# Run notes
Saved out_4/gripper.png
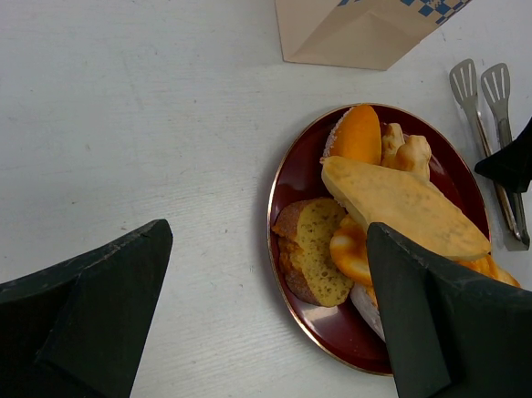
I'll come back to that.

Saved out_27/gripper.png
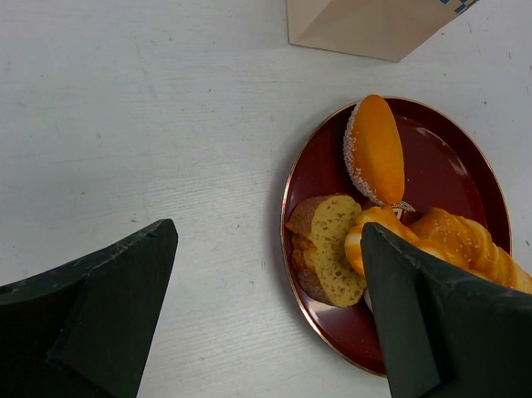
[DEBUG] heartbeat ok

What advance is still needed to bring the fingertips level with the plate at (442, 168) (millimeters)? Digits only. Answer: 222
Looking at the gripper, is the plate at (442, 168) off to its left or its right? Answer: right
